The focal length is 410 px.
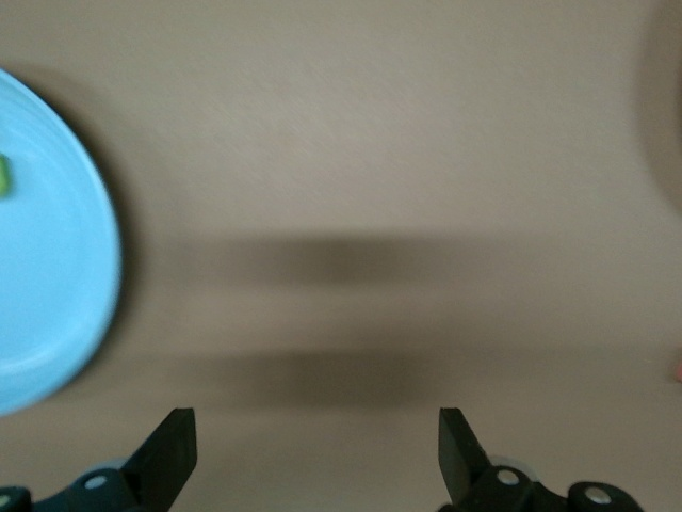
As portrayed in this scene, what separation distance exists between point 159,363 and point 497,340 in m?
0.21

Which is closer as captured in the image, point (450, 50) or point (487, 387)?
point (450, 50)

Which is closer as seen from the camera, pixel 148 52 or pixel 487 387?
pixel 148 52

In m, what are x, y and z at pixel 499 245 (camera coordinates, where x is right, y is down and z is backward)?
(0.093, -0.009, -0.247)

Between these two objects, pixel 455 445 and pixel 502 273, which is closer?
pixel 455 445

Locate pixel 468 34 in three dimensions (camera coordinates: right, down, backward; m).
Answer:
(0.068, -0.124, -0.225)

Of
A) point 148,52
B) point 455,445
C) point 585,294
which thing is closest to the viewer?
point 455,445

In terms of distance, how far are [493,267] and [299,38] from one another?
0.17 meters

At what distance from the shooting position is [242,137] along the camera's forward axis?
0.23 m

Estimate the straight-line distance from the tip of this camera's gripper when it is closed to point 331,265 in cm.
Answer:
10.1

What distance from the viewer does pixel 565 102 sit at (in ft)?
0.77

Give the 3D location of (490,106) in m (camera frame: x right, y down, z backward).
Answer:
(0.083, -0.087, -0.233)

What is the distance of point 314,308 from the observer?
24.9 centimetres

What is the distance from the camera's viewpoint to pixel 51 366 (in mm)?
232

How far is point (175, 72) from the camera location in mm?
223

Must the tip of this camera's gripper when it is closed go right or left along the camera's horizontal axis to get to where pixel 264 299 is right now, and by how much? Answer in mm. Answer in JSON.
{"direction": "left", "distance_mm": 37}

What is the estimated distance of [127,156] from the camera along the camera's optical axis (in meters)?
0.23

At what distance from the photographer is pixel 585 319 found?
25.7 centimetres

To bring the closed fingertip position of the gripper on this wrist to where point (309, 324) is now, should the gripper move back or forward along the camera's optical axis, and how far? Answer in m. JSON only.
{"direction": "forward", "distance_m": 0.087}

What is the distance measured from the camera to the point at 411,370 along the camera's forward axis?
0.848ft

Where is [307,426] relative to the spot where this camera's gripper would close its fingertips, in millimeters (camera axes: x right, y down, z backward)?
(-13, 43, -98)

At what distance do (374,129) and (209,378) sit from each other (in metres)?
0.18

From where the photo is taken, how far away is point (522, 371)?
26.2cm

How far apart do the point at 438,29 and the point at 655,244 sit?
0.602ft

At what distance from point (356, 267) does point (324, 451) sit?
123mm

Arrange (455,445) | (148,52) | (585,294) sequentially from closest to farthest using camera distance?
(455,445), (148,52), (585,294)

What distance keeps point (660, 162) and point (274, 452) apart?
0.29 metres
